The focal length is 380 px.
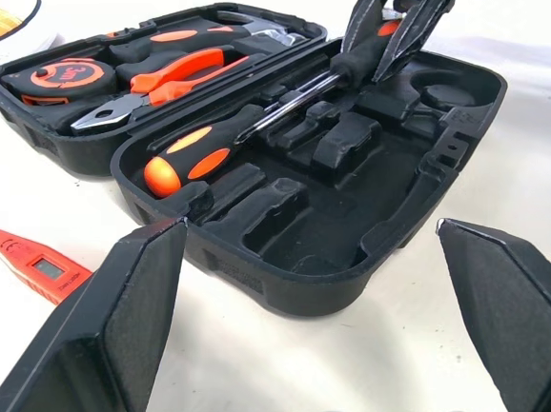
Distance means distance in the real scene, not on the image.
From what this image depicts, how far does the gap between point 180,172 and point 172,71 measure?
11.5 centimetres

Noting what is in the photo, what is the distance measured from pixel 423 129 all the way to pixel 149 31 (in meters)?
0.247

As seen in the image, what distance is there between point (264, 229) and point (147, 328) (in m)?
0.094

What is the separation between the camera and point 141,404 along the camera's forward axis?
0.231 ft

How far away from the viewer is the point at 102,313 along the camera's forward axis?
0.199ft

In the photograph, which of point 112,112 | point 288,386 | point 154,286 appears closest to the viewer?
point 154,286

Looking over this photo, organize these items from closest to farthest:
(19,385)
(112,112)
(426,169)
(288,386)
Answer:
(19,385) < (288,386) < (426,169) < (112,112)

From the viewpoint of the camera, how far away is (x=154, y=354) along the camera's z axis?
0.077m

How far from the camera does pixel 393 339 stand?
139 mm

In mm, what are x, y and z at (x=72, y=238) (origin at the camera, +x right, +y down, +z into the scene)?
(-97, 16, 182)

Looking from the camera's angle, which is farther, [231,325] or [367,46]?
[367,46]

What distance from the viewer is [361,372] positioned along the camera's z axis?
0.129m

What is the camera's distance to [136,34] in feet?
1.053

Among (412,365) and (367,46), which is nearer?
(412,365)

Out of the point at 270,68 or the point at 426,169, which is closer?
the point at 426,169

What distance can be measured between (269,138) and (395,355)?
0.137 meters

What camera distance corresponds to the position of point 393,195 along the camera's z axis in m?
0.203

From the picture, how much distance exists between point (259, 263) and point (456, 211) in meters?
0.115

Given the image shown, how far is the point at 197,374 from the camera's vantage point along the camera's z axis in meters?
0.130

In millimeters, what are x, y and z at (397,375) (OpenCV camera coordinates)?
(42, 59, 127)

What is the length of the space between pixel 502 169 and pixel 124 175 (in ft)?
0.680

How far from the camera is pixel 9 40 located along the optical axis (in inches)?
11.88

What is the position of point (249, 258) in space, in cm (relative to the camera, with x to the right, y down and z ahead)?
(-1.0, 1.9, 13.9)
